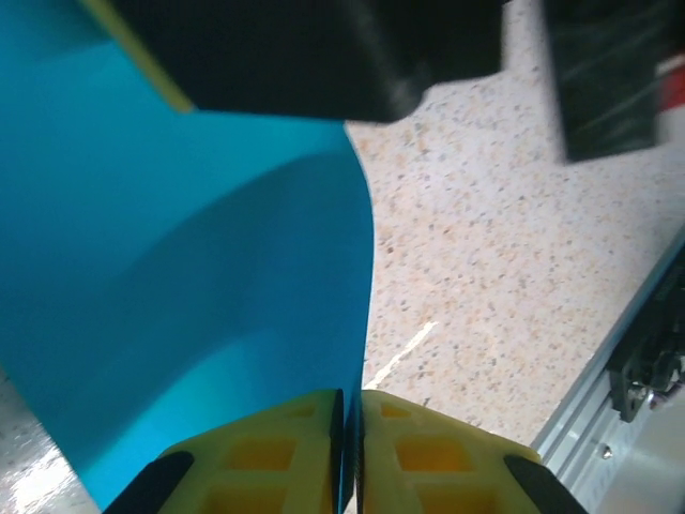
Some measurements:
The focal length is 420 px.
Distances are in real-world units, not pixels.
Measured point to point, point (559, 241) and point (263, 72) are 21 cm apart.
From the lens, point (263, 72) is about 6 cm away.
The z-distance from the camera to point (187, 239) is 11 cm.
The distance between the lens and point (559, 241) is 22 cm.
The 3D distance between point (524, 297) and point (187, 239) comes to 17 cm.
